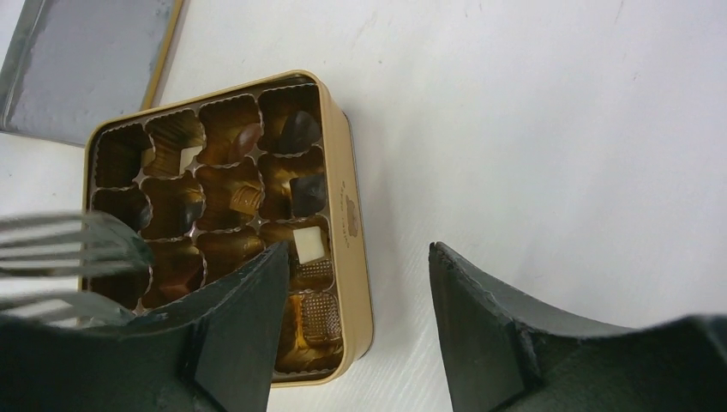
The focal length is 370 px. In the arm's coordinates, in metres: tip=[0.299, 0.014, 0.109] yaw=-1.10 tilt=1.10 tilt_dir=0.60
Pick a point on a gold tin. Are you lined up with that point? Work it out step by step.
Gold tin: at (205, 205)
Spot straight below the gripper: (396, 261)
Gap right in the image ≈ -0.115 m
Gap up in the image ≈ 0.035 m
Image right, in the arm's axes = (cos(yaw), sin(yaw)) = (cos(-1.10), sin(-1.10)) = (0.454, -0.891)
Image up, in the arm's axes = (-sin(yaw), cos(yaw)) = (0.891, 0.454)
Move = gap right × image right + gap up × image up = -0.115 × (0.454, -0.891) + 0.035 × (0.891, 0.454) = (-0.021, 0.118) m
Goal = tip + move = (0.299, 0.014) + (-0.021, 0.118) = (0.278, 0.132) m
Length of the move = √((-0.021)² + 0.118²) = 0.120 m
Lined up (within 0.02 m)? 0.120 ≥ 0.02, so no
